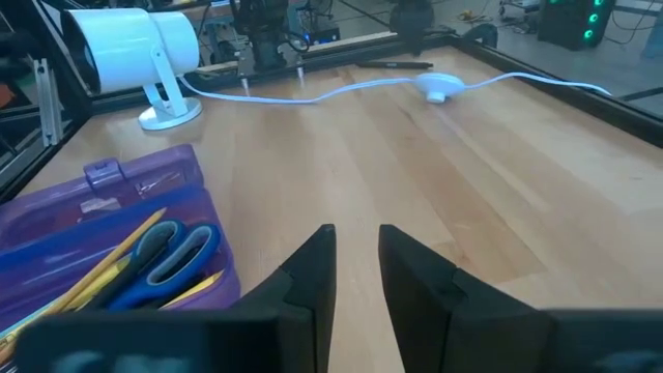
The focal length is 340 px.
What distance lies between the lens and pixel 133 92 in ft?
2.071

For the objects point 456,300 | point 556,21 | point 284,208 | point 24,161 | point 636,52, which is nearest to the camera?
point 456,300

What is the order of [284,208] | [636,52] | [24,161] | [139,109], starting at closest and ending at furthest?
1. [284,208]
2. [24,161]
3. [139,109]
4. [636,52]

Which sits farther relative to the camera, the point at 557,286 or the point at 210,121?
the point at 210,121

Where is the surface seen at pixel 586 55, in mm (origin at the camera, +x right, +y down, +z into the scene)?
(2037, -1053, 2668)

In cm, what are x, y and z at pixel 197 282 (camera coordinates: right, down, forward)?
(-10.0, 7.1, 25.3)

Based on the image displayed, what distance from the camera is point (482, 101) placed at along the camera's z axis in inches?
18.39

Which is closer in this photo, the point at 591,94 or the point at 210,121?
the point at 591,94

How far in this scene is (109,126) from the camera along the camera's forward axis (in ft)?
1.851

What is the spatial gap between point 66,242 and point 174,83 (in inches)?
10.78

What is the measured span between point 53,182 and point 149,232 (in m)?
0.262

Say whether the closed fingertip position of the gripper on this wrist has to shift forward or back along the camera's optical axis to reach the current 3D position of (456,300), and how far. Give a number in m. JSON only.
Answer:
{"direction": "back", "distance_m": 0.048}

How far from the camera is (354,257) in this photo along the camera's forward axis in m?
0.273

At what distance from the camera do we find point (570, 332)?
1.39 inches

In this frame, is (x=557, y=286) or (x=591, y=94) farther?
(x=591, y=94)

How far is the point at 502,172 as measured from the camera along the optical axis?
0.336 metres

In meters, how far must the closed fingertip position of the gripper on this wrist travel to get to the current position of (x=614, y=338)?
0.076

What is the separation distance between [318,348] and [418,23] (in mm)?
477

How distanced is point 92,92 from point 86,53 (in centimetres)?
20.0

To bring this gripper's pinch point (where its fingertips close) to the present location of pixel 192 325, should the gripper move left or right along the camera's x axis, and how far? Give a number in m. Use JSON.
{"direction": "left", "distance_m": 0.025}

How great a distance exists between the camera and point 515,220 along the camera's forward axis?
0.283 metres

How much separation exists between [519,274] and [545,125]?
0.235 m

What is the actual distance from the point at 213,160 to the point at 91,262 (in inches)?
7.10

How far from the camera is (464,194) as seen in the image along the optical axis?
1.042ft

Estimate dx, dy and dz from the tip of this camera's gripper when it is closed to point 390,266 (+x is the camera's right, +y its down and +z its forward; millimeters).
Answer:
(6, 4, -15)

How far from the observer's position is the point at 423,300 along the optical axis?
0.072m

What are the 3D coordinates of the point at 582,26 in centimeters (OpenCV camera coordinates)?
(205.7, -131.8, 273.9)
